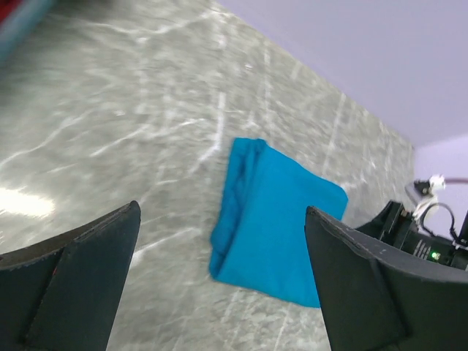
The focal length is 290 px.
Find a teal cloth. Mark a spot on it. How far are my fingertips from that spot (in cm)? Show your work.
Where the fingertips would meet: pixel (221, 211), depth ≈ 14.9 cm
Teal cloth: pixel (260, 254), depth ≈ 41.3 cm
Forward = object depth - fingertip depth = 41.3 - 14.9 = 26.4 cm
Right of the fingertips ≈ 4.6 cm
Down from the fingertips ≈ 9.3 cm
Straight-line distance = √(forward² + right² + down²) = √(26.4² + 4.6² + 9.3²) = 28.4 cm
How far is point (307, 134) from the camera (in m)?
0.566
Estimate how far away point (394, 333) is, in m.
0.068
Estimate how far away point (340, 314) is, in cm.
10.0
